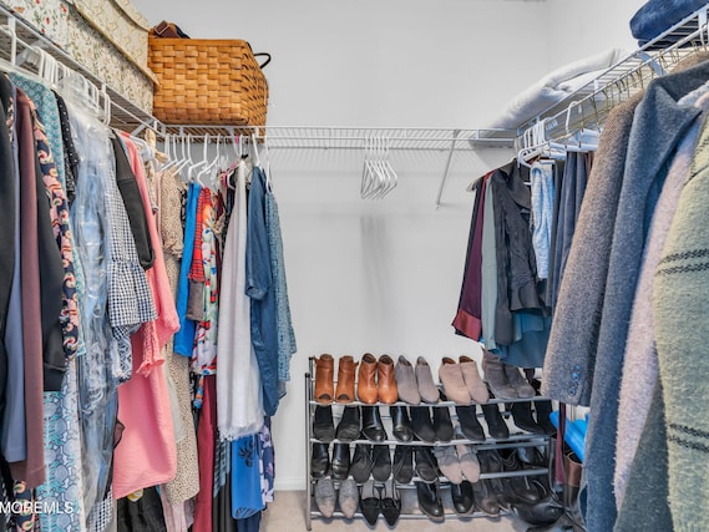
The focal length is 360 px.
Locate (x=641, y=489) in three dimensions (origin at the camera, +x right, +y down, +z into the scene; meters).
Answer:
(0.32, 0.25, 0.40)

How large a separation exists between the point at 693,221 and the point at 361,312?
1503mm

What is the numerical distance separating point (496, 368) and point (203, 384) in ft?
4.16

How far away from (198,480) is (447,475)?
102cm

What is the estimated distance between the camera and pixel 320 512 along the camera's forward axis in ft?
5.14

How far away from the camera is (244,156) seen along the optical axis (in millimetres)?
1305

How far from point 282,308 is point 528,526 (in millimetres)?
1439

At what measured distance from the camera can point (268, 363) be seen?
4.06ft

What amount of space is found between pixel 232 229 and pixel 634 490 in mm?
1187

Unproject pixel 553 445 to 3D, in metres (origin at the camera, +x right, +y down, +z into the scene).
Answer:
(0.90, 0.81, 1.63)

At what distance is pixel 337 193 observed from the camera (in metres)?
1.81

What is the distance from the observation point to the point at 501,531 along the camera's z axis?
1.54 m

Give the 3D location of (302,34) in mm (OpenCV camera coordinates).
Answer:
(-264, -1164, 1777)

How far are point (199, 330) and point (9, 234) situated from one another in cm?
74

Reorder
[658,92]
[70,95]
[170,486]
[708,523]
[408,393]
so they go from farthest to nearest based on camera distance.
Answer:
1. [408,393]
2. [170,486]
3. [70,95]
4. [658,92]
5. [708,523]

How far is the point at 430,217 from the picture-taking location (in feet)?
6.01

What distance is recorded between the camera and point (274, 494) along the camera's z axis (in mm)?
1798

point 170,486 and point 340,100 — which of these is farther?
point 340,100

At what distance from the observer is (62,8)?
92 centimetres

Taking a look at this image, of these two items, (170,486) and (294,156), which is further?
(294,156)

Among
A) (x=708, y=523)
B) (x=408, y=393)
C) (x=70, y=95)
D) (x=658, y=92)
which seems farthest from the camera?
(x=408, y=393)

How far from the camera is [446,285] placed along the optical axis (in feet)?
6.06

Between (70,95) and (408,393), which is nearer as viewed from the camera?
(70,95)
